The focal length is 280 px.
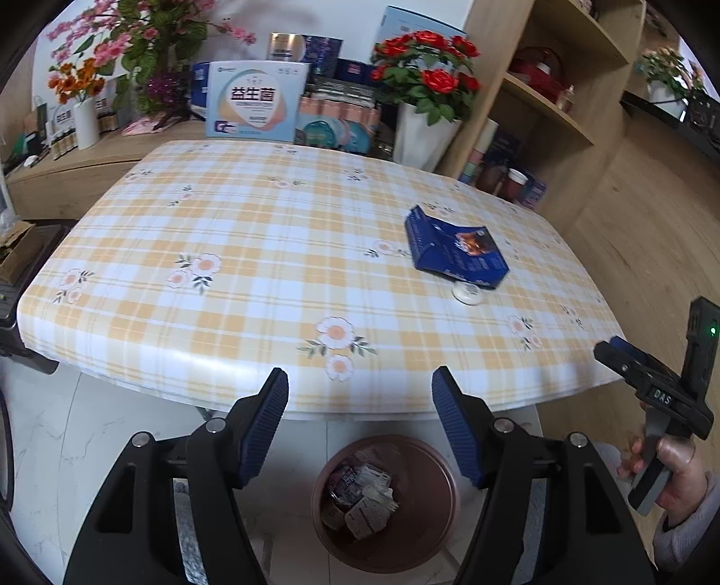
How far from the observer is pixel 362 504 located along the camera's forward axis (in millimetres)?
482

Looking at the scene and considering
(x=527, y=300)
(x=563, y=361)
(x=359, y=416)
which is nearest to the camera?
(x=359, y=416)

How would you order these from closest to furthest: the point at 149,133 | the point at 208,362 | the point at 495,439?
the point at 495,439 < the point at 208,362 < the point at 149,133

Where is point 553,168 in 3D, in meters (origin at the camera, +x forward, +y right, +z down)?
(0.731, 0.706, -0.473)

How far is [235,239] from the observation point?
32.9cm

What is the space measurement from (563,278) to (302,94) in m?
0.79

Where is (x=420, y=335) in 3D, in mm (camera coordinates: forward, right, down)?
(304, 70, 40)

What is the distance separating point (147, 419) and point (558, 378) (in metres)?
0.90

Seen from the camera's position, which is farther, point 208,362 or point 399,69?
point 399,69

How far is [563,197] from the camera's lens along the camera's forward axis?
0.71 meters

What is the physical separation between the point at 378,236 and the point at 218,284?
238 mm

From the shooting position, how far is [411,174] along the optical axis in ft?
2.02

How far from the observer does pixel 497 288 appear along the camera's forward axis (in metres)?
0.40

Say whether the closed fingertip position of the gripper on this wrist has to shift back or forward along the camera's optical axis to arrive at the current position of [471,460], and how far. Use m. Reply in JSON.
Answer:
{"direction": "back", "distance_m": 0.065}

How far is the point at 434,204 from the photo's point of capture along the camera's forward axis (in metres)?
0.54

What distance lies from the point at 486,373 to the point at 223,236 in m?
0.37

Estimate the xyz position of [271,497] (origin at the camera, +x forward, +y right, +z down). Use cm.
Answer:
(51.4, -20.7, 47.3)

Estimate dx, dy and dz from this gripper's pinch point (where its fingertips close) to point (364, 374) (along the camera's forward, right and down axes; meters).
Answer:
(0.126, 0.006, 0.036)

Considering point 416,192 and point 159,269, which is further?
point 416,192

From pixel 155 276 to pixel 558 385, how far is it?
55.7 cm

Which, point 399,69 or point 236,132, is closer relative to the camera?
point 399,69

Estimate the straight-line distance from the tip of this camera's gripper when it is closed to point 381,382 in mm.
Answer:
137

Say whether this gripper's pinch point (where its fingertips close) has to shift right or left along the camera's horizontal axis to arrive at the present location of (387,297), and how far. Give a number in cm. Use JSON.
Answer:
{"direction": "right", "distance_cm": 3.5}

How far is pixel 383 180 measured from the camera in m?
0.55

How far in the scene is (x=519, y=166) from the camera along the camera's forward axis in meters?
0.85

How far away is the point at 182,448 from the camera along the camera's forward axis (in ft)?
0.21

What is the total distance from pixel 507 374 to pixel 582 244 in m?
0.80
